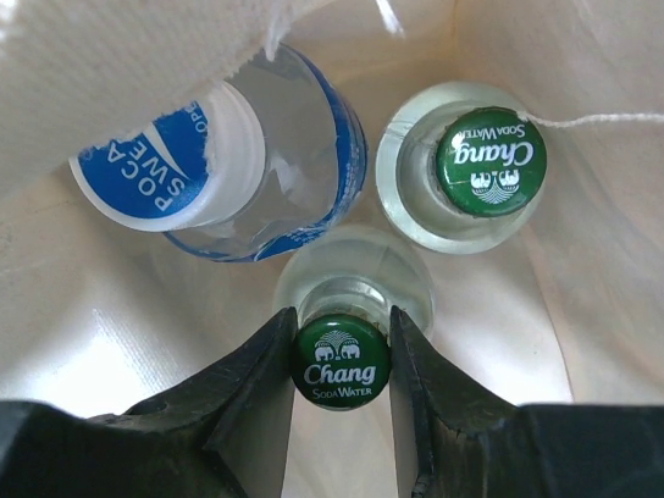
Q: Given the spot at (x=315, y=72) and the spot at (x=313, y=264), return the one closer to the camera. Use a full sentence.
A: Between the spot at (x=315, y=72) and the spot at (x=313, y=264), the one more in the foreground is the spot at (x=315, y=72).
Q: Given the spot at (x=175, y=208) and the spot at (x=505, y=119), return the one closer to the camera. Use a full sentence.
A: Between the spot at (x=175, y=208) and the spot at (x=505, y=119), the one more in the foreground is the spot at (x=175, y=208).
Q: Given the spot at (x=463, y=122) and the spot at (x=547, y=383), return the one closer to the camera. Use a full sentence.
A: Between the spot at (x=463, y=122) and the spot at (x=547, y=383), the one more in the foreground is the spot at (x=463, y=122).
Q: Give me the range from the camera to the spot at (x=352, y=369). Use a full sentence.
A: Relative to the camera, the spot at (x=352, y=369) sits at a depth of 3.7 inches.
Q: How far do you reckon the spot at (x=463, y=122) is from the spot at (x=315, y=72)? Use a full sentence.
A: The Euclidean distance from the spot at (x=463, y=122) to the spot at (x=315, y=72) measures 1.5 inches.
